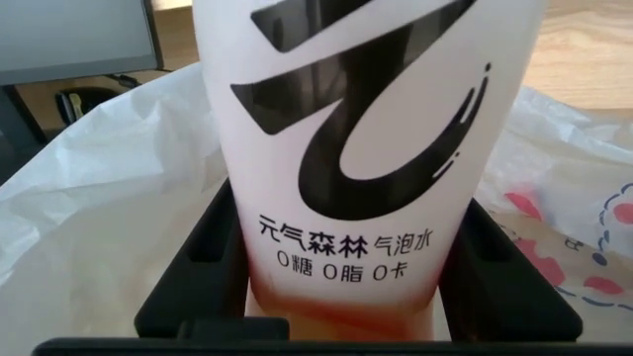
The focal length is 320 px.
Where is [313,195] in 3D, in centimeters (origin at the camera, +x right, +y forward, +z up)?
(0.0, 6.6, -0.3)

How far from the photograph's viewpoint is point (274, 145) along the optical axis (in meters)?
0.063

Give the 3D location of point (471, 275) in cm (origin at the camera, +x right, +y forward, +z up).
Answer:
(3.8, 7.9, -2.4)

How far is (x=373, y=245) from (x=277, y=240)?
0.071 ft

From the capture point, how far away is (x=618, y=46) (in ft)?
1.092

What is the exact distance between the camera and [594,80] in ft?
1.159

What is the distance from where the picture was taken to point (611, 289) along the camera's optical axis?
0.168 metres

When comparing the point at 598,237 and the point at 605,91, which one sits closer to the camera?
the point at 598,237

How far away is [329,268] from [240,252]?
27 mm

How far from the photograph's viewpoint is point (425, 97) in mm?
56

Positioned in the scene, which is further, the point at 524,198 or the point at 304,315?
the point at 524,198

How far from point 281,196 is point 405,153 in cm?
2.6

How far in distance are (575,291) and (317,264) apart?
0.579 ft

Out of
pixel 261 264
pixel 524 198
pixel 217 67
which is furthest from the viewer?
pixel 524 198

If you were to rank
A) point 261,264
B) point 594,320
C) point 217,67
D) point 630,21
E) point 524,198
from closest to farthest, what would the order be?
point 217,67
point 261,264
point 594,320
point 524,198
point 630,21

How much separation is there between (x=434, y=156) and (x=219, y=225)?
61 millimetres

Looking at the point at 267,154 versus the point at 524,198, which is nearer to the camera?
the point at 267,154

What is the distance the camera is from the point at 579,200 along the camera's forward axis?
0.177 m

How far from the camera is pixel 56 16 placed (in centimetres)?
36.0

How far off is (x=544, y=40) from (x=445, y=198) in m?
0.389

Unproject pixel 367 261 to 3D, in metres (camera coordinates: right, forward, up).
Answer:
(0.012, 0.073, -0.019)

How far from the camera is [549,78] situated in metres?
0.365

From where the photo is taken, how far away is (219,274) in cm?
7.7
